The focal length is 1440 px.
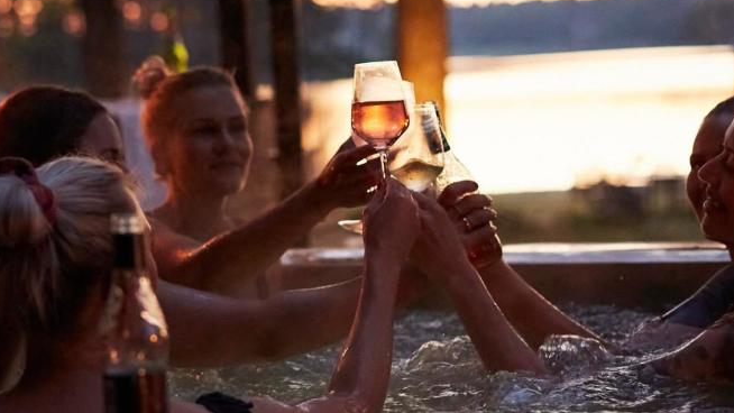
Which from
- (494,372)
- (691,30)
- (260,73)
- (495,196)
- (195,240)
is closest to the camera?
(494,372)

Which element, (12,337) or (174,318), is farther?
(174,318)

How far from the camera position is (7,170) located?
2.14 metres

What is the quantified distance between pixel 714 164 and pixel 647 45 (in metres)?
15.3

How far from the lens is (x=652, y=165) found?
1194 centimetres

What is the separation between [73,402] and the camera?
2.12m

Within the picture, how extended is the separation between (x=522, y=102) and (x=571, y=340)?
19.4m

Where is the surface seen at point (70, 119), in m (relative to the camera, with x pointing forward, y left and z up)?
(3.25, 0.67, 0.20)

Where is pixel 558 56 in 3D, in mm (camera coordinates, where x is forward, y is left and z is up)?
(21737, -2892, 2264)

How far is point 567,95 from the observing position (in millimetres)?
21740

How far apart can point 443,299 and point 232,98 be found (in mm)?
943

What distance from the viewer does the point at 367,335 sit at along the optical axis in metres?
2.53

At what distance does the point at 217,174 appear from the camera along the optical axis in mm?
4017

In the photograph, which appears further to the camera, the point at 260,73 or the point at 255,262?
the point at 260,73

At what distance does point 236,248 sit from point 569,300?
124 cm

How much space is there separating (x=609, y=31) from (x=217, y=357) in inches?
554

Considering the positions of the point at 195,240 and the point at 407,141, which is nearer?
the point at 407,141

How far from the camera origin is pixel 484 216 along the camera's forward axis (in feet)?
9.73

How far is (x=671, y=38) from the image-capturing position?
1756 cm

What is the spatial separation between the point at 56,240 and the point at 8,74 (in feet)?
105

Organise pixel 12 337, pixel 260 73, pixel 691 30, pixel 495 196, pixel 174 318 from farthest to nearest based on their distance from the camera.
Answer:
pixel 260 73 → pixel 691 30 → pixel 495 196 → pixel 174 318 → pixel 12 337

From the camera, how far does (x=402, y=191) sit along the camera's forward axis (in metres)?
2.70

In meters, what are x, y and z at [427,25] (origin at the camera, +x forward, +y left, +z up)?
(7.15, -0.30, 0.90)
